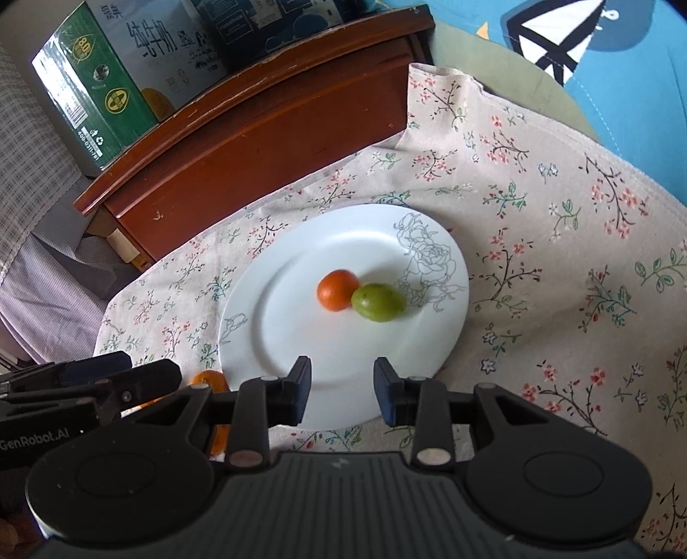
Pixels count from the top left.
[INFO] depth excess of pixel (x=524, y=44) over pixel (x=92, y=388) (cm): 3.2
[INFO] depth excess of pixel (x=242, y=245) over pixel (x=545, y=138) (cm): 18.8
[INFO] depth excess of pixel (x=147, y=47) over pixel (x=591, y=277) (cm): 8.9
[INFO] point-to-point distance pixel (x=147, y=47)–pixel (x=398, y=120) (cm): 33.1
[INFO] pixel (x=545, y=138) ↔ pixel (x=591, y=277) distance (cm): 10.0
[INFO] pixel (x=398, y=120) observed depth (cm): 34.0
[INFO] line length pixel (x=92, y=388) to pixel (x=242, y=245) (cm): 26.9
